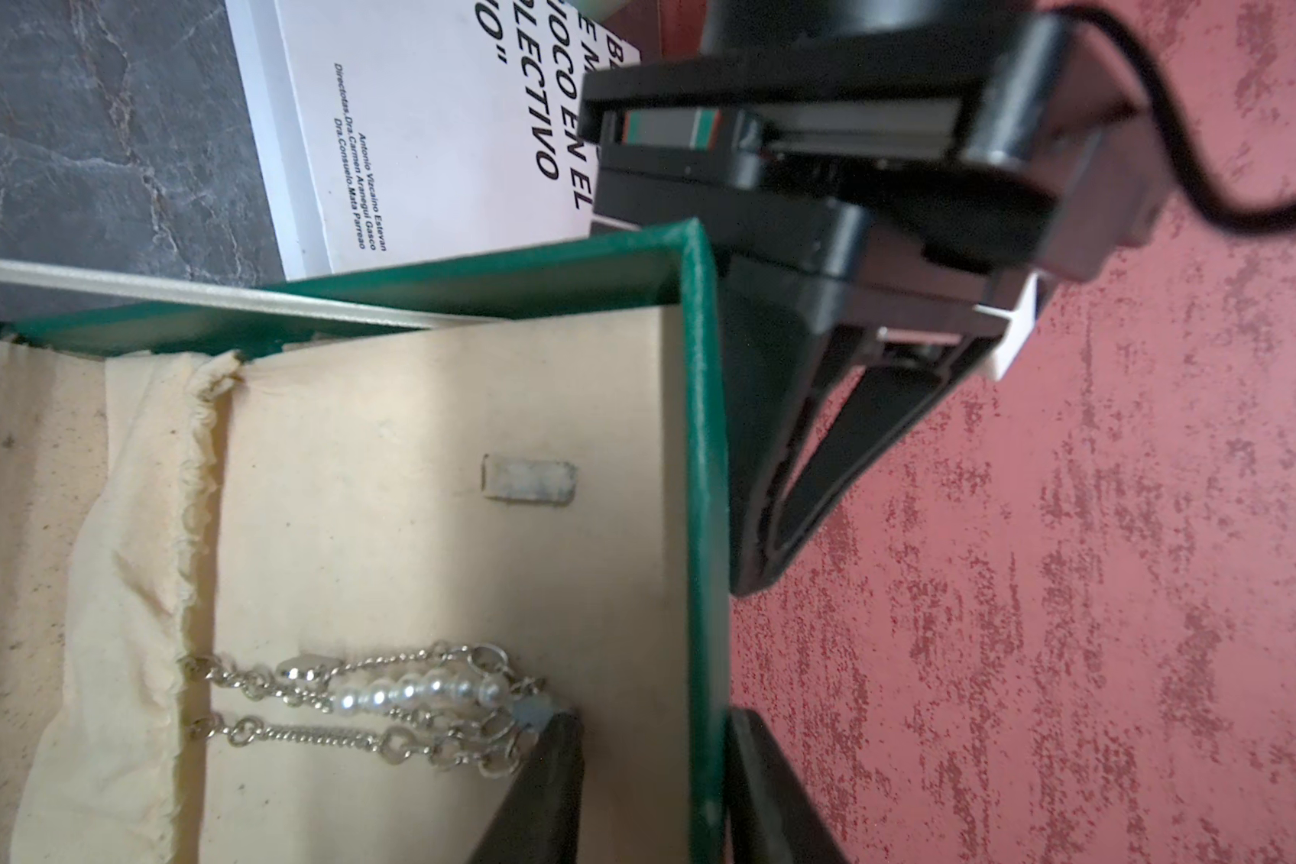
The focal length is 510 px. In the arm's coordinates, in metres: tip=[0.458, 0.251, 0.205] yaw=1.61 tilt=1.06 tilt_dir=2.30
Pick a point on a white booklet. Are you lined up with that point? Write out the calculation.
White booklet: at (415, 103)
Spot straight below the gripper: (650, 741)
Error right in the image ~ 0.019 m, after correcting for the viewing angle (in raw pixels, the point is left of the landing spot)
Error up in the image ~ 0.196 m
Image right, in the arm's axes = (cos(yaw), sin(yaw)) = (cos(1.61), sin(1.61)) = (-0.039, 0.999)
Image up, in the arm's axes = (-sin(yaw), cos(yaw)) = (-0.999, -0.039)
Move = error right * image right + error up * image up = 0.019 * (-0.039, 0.999) + 0.196 * (-0.999, -0.039) = (-0.197, 0.011) m
Goal = tip + move = (0.458, 0.251) + (-0.197, 0.011) = (0.261, 0.262) m
Length of the move = sqrt((-0.197)**2 + 0.011**2) = 0.197 m
Lined up (within 0.02 m)? 0.197 >= 0.02, so no
